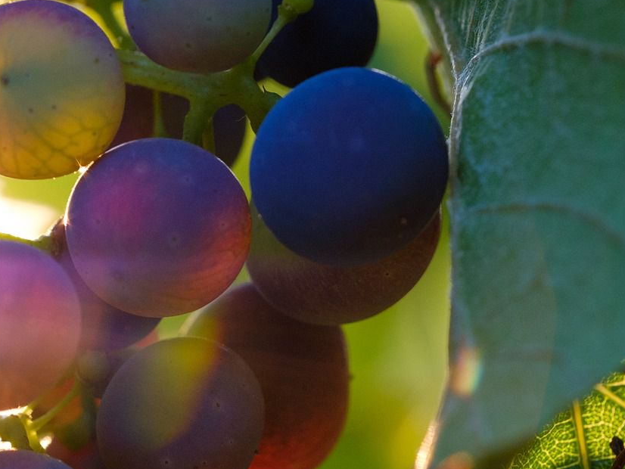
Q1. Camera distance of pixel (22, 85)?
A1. It's roughly 138 millimetres from the lens.

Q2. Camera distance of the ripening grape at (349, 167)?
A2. It's roughly 130 millimetres from the lens.

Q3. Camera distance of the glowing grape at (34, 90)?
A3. It's roughly 138 millimetres from the lens.

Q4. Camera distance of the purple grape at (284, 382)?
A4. It's roughly 157 millimetres from the lens.

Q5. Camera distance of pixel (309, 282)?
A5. It's roughly 147 millimetres from the lens.

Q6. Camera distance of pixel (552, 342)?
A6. It's roughly 109 millimetres from the lens.

